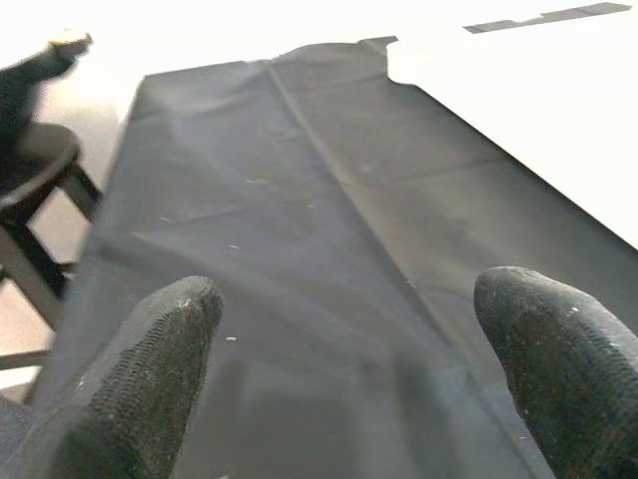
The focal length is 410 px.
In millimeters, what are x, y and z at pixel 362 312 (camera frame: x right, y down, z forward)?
(22, 40, 220)

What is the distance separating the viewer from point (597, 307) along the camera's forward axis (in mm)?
74

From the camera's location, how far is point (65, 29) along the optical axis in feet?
1.255

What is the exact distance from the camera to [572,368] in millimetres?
68

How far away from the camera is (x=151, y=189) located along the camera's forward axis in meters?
0.322

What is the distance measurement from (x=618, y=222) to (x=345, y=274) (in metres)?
0.174

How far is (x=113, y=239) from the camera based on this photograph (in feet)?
0.905

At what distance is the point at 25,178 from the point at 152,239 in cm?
22.1

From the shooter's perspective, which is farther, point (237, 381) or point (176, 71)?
point (176, 71)

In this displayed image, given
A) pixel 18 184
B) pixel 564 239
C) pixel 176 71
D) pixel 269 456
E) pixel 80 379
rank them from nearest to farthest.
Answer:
pixel 80 379 → pixel 269 456 → pixel 564 239 → pixel 18 184 → pixel 176 71

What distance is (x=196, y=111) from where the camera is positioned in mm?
444

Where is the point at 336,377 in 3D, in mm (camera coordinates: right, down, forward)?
(7, 66, 192)

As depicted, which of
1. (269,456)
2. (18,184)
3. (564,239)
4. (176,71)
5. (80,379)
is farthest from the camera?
(176,71)

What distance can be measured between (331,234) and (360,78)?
296mm

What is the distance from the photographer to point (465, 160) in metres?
0.332

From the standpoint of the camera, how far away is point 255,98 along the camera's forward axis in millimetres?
462

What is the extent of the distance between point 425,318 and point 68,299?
206 millimetres

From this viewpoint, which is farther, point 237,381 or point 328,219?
point 328,219

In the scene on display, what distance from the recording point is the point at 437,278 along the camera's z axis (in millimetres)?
235

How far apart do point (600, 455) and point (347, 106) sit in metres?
0.410

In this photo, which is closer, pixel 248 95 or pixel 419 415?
pixel 419 415

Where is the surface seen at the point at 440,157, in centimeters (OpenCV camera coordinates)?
(10.0, -6.9, 33.9)
